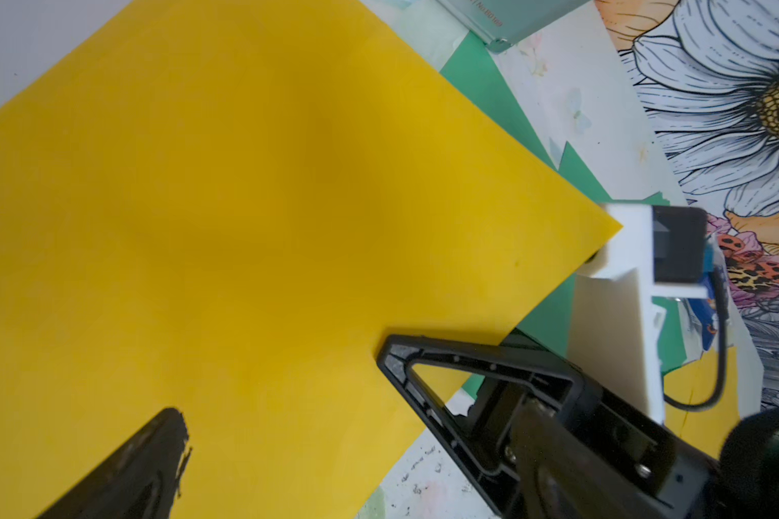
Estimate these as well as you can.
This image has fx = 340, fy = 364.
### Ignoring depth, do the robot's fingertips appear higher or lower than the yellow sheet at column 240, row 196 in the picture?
The robot's fingertips are lower in the picture.

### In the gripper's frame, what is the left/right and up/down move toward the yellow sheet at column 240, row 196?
It's 0.054 m left and 0.029 m up.

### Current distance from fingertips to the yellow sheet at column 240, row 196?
0.111 m from the fingertips.

